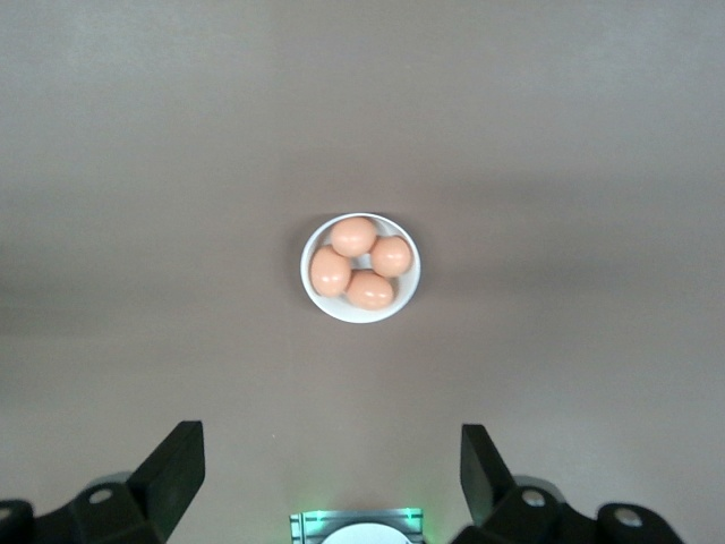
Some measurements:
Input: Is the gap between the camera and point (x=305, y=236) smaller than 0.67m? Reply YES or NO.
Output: YES.
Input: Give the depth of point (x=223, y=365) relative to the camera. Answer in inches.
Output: 21.2
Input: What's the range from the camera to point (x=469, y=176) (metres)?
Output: 0.462
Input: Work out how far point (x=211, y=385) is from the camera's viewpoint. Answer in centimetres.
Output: 55.0
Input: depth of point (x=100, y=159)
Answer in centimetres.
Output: 44.2
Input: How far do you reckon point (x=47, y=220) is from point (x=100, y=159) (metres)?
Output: 0.095
